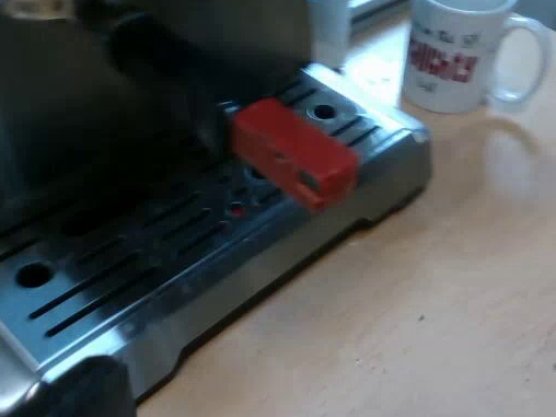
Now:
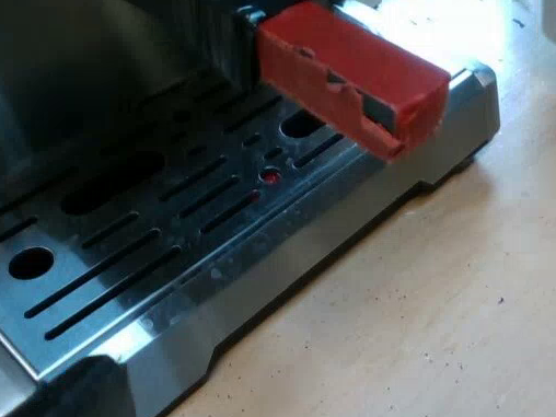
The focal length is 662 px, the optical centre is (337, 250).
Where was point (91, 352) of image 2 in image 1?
[83, 349]
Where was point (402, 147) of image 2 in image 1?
[323, 202]
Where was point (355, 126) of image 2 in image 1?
[292, 187]
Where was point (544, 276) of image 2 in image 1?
[458, 300]
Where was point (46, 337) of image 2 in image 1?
[45, 335]
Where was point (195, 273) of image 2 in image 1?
[169, 287]
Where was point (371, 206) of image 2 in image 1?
[318, 237]
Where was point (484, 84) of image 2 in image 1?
[420, 142]
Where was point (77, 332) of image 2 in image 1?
[70, 331]
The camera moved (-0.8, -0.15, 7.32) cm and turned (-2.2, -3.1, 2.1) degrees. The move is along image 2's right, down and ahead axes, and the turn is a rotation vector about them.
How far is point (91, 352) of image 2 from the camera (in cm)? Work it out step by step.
Same point in image 1: (83, 349)
Lens distortion: small
Corrected for the turn = (83, 349) rotated by (2.2, 3.1, -2.1) degrees = (128, 330)
Shift in x = 128 - 91 = 37 px
Pixels from centre = 128 - 337 = -209 px
Depth = (focal length * move right - pixels from centre * move ahead) / shift = (662 * (-0.8) - (-209) * 7.32) / 37 = (-529.6 - (-1529.88)) / 37 = 1000.28 / 37 = 27.0 cm
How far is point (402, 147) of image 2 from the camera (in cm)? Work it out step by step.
Same point in image 1: (323, 202)
Lens distortion: small
Corrected for the turn = (323, 202) rotated by (2.2, 3.1, -2.1) degrees = (357, 176)
Shift in x = 357 - 402 = -45 px
Pixels from centre = 357 - 337 = 20 px
Depth = (focal length * move right - pixels from centre * move ahead) / shift = (662 * (-0.8) - 20 * 7.32) / (-45) = (-529.6 - 146.4) / (-45) = -676 / (-45) = 15.0 cm
